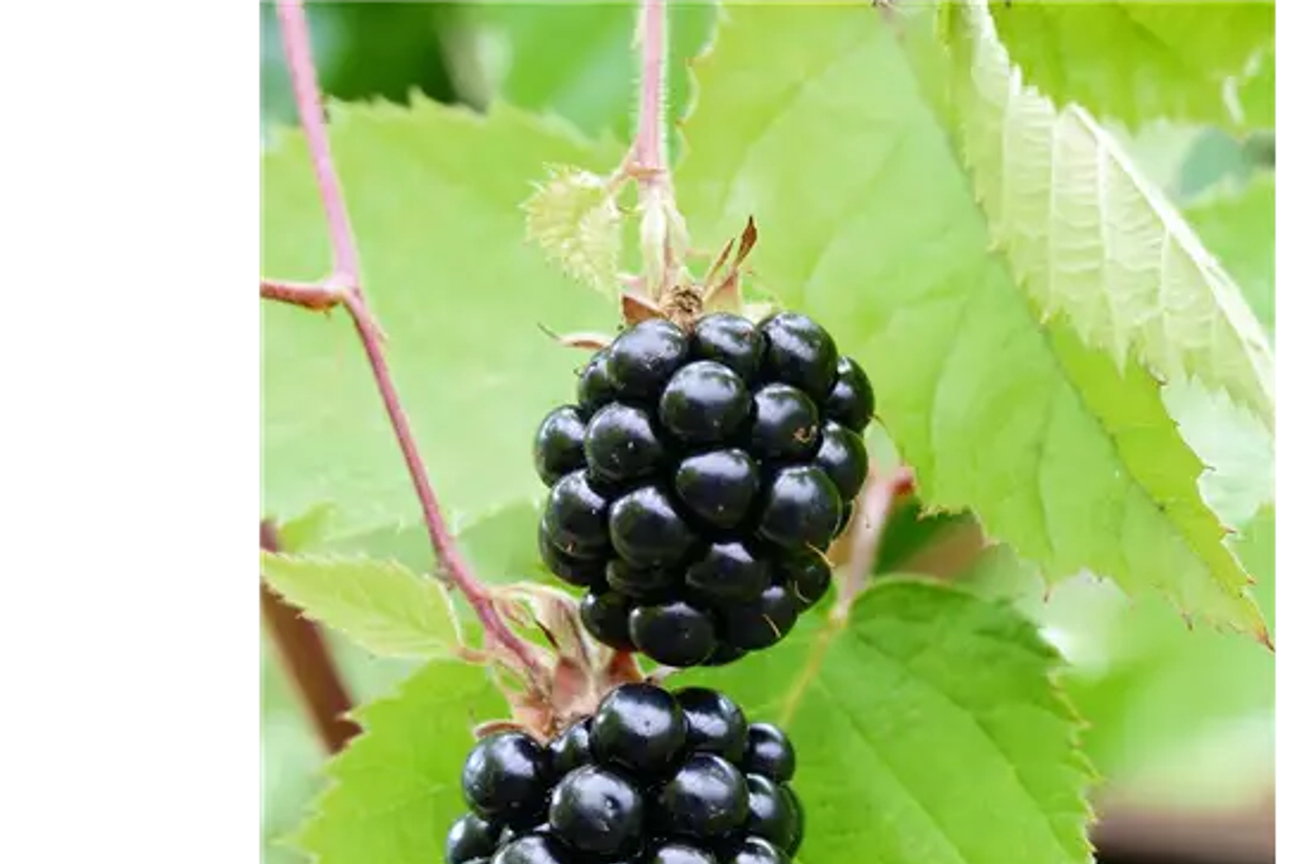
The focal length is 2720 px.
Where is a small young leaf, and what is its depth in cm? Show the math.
Pixel: (370, 603)
Edge pixels: (260, 560), (462, 639)
Size in the image = √((462 − 260)² + (639 − 560)²) = 217 px
True size ≈ 1.5 cm
Distance from the camera = focal length × true size ÷ size in the image = 2720 × 1.5 ÷ 217 = 18.8 cm
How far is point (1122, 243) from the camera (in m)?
0.19
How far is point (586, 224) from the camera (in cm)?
18.7
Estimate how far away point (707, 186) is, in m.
0.20
